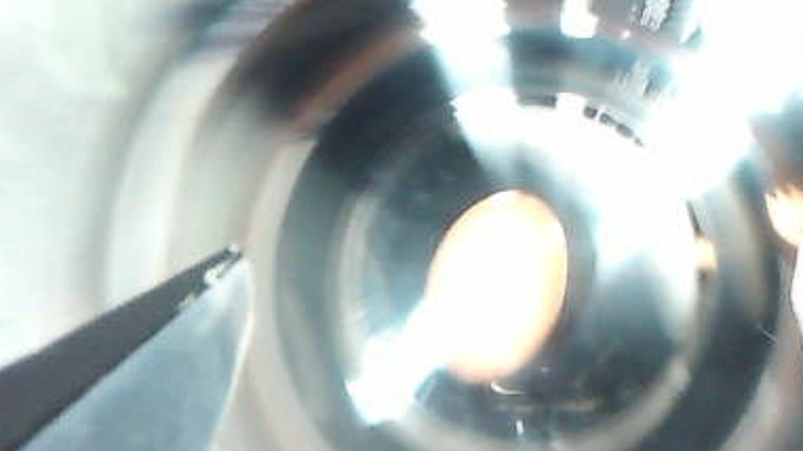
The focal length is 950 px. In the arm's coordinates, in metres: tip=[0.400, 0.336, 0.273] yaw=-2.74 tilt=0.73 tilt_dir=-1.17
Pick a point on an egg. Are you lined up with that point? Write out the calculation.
Egg: pixel (494, 283)
Where the gripper would land if lowered straight down: (534, 376)
Error right in the picture ≈ -0.015 m
Error up in the picture ≈ 0.031 m
Picture right, in the arm's axes = (cos(yaw), sin(yaw)) = (cos(-2.74), sin(-2.74)) = (-0.920, -0.391)
Picture up, in the arm's axes = (-sin(yaw), cos(yaw)) = (0.391, -0.920)
Move = error right × picture right + error up × picture up = -0.015 × (-0.920, -0.391) + 0.031 × (0.391, -0.920) = (0.026, -0.023) m
New position = tip + move = (0.400, 0.336) + (0.026, -0.023) = (0.426, 0.313) m
Distance to move = √(0.026² + (-0.023)²) = 0.035 m
Lined up (within 0.02 m)? 0.035 ≥ 0.02, so no
